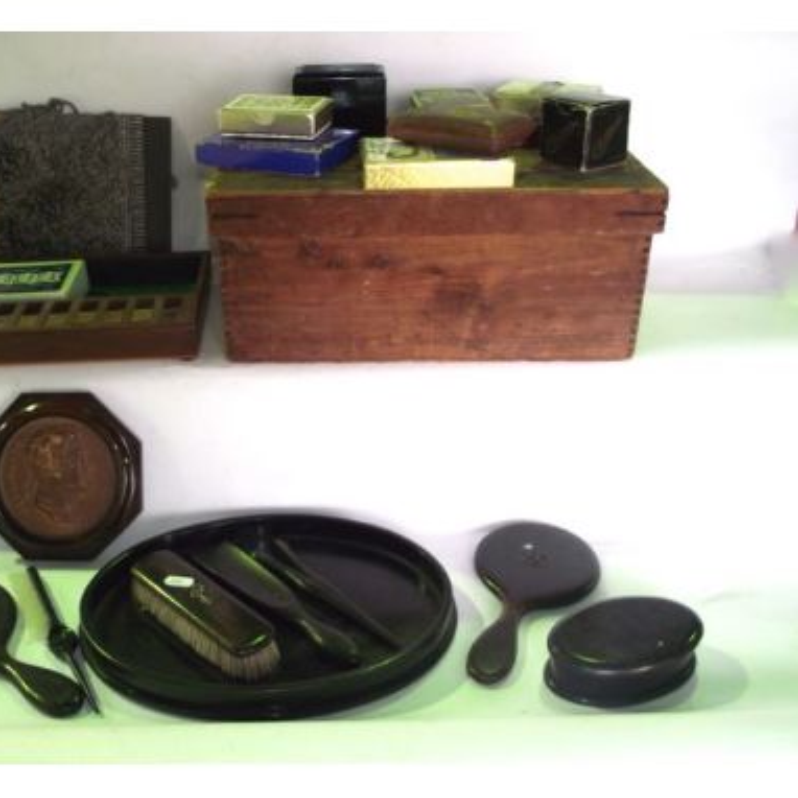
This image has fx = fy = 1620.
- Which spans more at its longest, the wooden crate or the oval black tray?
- the wooden crate
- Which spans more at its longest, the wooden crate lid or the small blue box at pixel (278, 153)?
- the wooden crate lid
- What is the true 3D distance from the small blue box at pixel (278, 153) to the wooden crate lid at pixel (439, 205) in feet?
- about 0.4 ft
